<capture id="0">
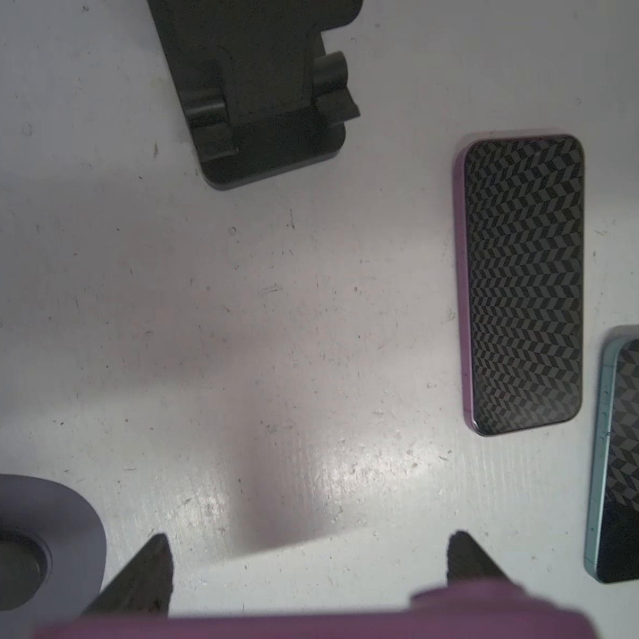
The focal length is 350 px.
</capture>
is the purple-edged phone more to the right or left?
right
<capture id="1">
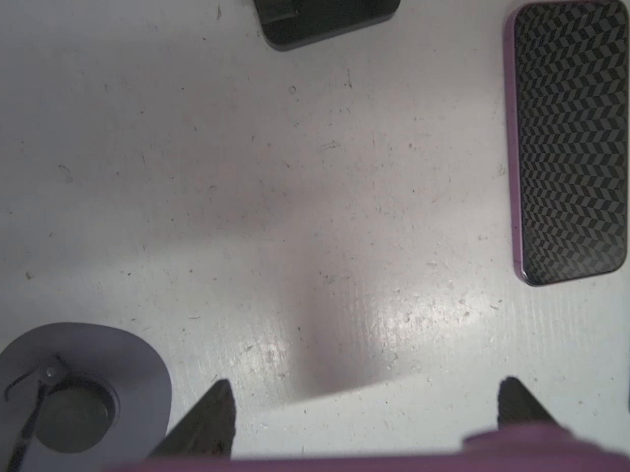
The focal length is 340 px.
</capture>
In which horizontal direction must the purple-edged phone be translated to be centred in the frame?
left
